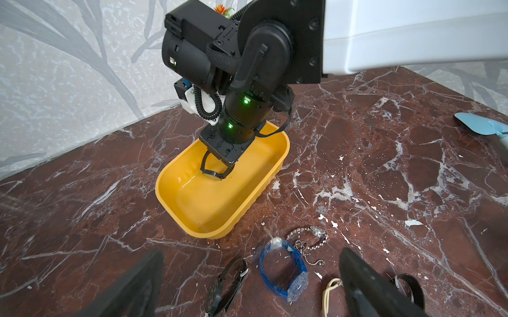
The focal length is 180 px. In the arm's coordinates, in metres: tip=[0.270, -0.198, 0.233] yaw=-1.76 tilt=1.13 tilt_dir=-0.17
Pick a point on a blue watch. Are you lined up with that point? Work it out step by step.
Blue watch: pixel (283, 271)
Spot straight below the gripper: (262, 287)
Offset right in the image ≈ 0.035 m
Offset up in the image ≈ 0.019 m
Image right, in the arm's axes = (cos(yaw), sin(yaw)) = (cos(-1.76), sin(-1.76)) = (-0.188, -0.982)
Image up, in the arm's axes = (-sin(yaw), cos(yaw)) = (0.982, -0.188)
Move = offset right · image right + offset up · image up = 0.035 · (-0.188, -0.982) + 0.019 · (0.982, -0.188) = (0.012, -0.038) m
New position = tip + move = (0.270, -0.198) + (0.012, -0.038) = (0.282, -0.236) m
Length of the move = √(0.012² + (-0.038)²) = 0.040 m
Lined up (within 0.02 m)? 0.040 ≥ 0.02, so no
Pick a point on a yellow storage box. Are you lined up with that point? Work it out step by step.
Yellow storage box: pixel (209, 209)
Spot straight below the gripper: (262, 287)
Offset right in the image ≈ -0.098 m
Offset up in the image ≈ 0.118 m
Image right, in the arm's axes = (cos(yaw), sin(yaw)) = (cos(-1.76), sin(-1.76)) = (-0.188, -0.982)
Image up, in the arm's axes = (-sin(yaw), cos(yaw)) = (0.982, -0.188)
Move = offset right · image right + offset up · image up = -0.098 · (-0.188, -0.982) + 0.118 · (0.982, -0.188) = (0.134, 0.074) m
New position = tip + move = (0.270, -0.198) + (0.134, 0.074) = (0.404, -0.124) m
Length of the move = √(0.134² + 0.074²) = 0.153 m
Lined up (within 0.02 m)? 0.153 ≥ 0.02, so no
